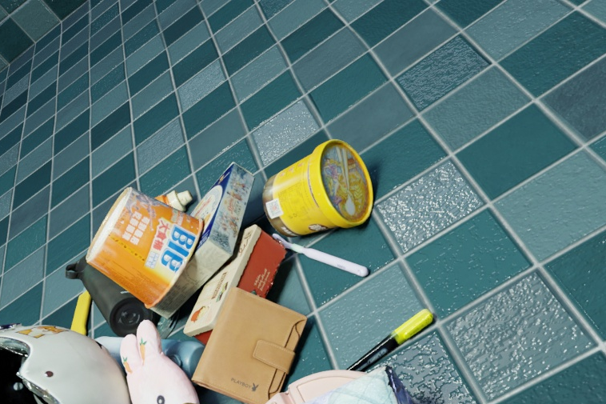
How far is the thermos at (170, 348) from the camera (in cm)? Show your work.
Edges: (95, 339), (199, 359)
Real size across the line of sight ≈ 14.9 cm
Size in pixels = √((199 - 95)² + (359 - 339)²) = 106 px
Focal length ≈ 730 px
Depth = focal length × real size / size in pixels = 730 × 14.9 / 106 = 102.6 cm
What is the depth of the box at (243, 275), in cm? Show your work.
Edges: (273, 238), (199, 340)
Real size across the line of sight ≈ 17.2 cm
Size in pixels = √((273 - 199)² + (340 - 238)²) = 126 px
Depth = focal length × real size / size in pixels = 730 × 17.2 / 126 = 99.7 cm
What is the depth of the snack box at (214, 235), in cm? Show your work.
Edges: (235, 163), (169, 318)
Real size across the line of sight ≈ 24.8 cm
Size in pixels = √((235 - 169)² + (318 - 163)²) = 168 px
Depth = focal length × real size / size in pixels = 730 × 24.8 / 168 = 107.8 cm
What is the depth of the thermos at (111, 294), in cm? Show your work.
Edges: (65, 266), (138, 324)
Real size across the line of sight ≈ 15.2 cm
Size in pixels = √((138 - 65)² + (324 - 266)²) = 93 px
Depth = focal length × real size / size in pixels = 730 × 15.2 / 93 = 119.3 cm
